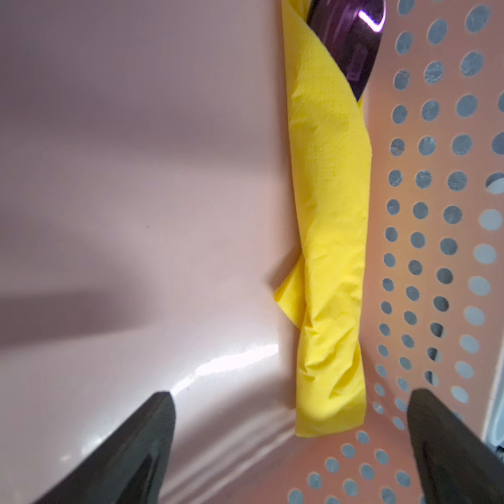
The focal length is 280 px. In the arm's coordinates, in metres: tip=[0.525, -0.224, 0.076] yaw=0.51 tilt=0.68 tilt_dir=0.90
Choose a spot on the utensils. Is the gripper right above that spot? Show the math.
Utensils: pixel (350, 39)
Where the gripper would land: (220, 345)
Error right in the picture ≈ 0.052 m
Error up in the picture ≈ 0.122 m
Picture right, in the arm's axes = (cos(yaw), sin(yaw)) = (cos(0.51), sin(0.51)) = (0.873, 0.488)
Picture up, in the arm's axes = (-sin(yaw), cos(yaw)) = (-0.488, 0.873)
Move = error right × picture right + error up × picture up = 0.052 × (0.873, 0.488) + 0.122 × (-0.488, 0.873) = (-0.014, 0.132) m
New position = tip + move = (0.525, -0.224) + (-0.014, 0.132) = (0.511, -0.092) m
Length of the move = √((-0.014)² + 0.132²) = 0.133 m
Lined up (within 0.02 m)? 0.133 ≥ 0.02, so no
